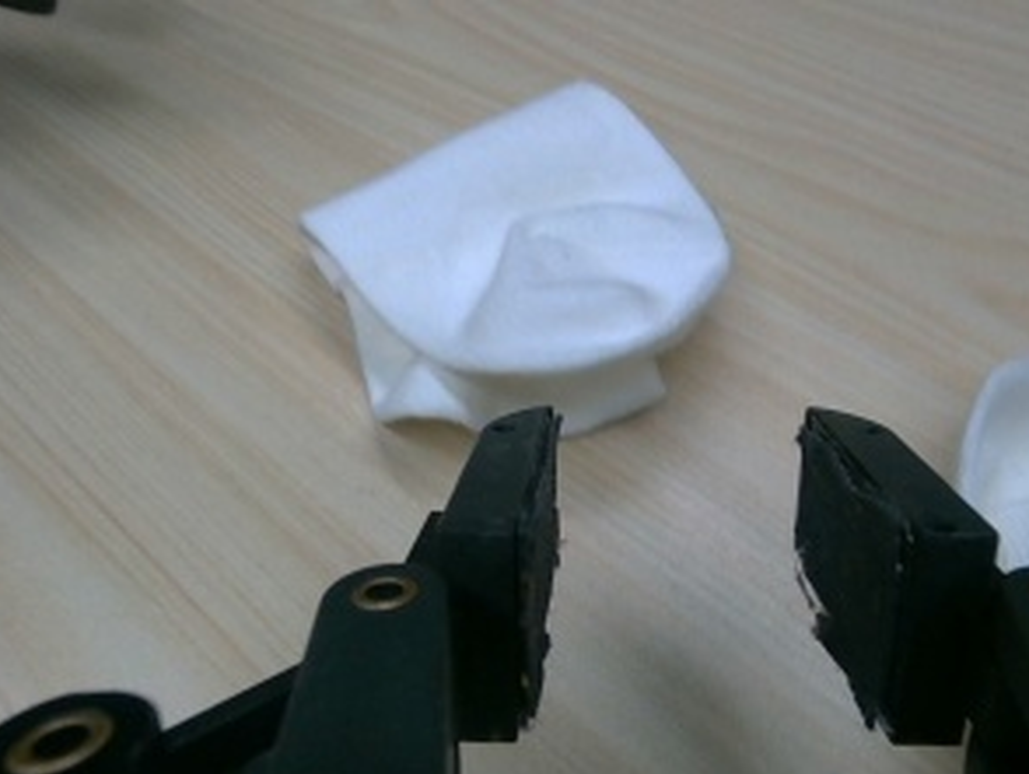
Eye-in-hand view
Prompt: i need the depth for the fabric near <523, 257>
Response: 15.4 cm.

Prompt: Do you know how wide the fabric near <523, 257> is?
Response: 8.3 cm.

